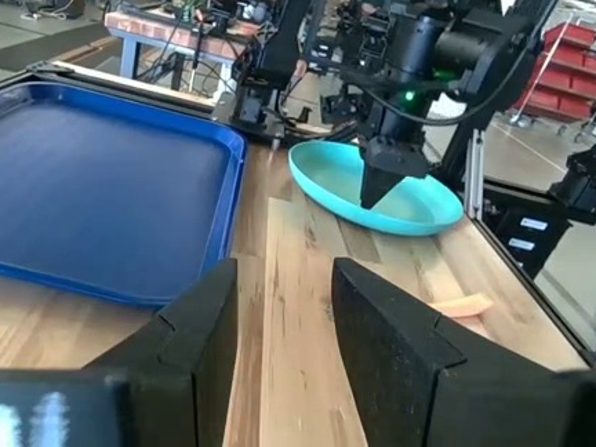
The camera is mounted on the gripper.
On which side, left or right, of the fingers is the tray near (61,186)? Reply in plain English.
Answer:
Aligning the TCP with the tray near (61,186) requires a shift to the left.
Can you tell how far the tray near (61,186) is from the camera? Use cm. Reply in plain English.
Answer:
The tray near (61,186) lies at roughly 47.5 centimeters from the camera.
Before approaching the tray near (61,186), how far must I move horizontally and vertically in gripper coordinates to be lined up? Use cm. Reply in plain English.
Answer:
To center the tray near (61,186) on the tool axis, the gripper moves 21.3 centimeters left and 9.1 centimeters down.
